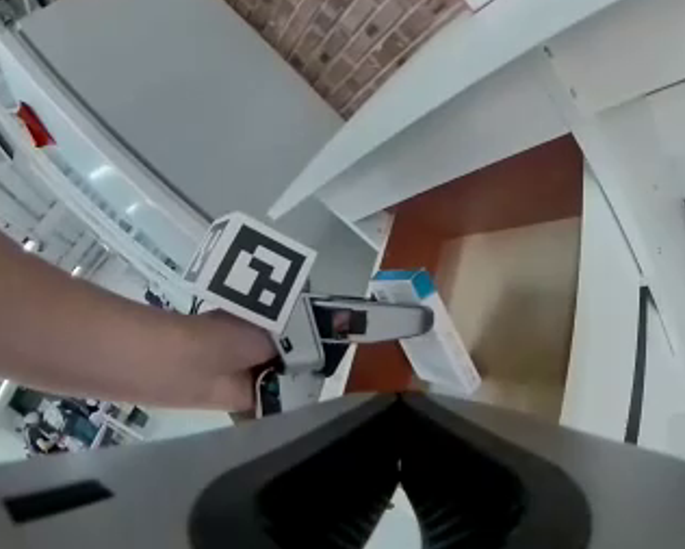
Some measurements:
> The box located at (445, 356) is how far from the camera? Roughly is fine. Don't guess: give 'missing' if it isn't shown.
Somewhere near 29 cm.
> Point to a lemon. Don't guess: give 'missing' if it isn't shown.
missing
> Give an estimate of the distance between the spot at pixel (165, 50) and the spot at pixel (558, 220). Roughly is fine.
Just about 94 cm.
> Which lies at the greater depth: the spot at pixel (681, 68) or the spot at pixel (657, 237)?
The spot at pixel (657, 237), by depth.
